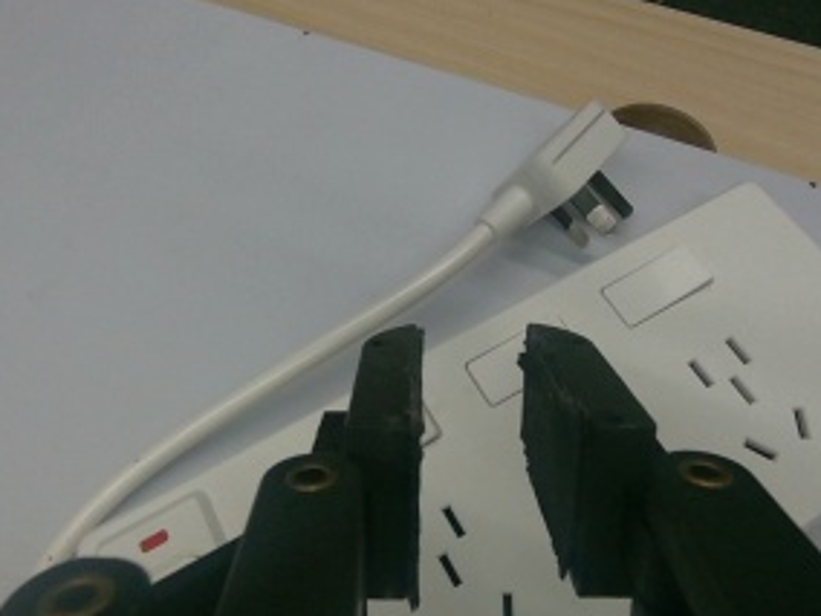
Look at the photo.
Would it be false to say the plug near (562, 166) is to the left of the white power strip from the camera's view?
no
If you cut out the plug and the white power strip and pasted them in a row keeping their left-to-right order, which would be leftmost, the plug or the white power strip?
the plug
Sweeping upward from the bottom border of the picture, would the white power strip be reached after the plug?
no
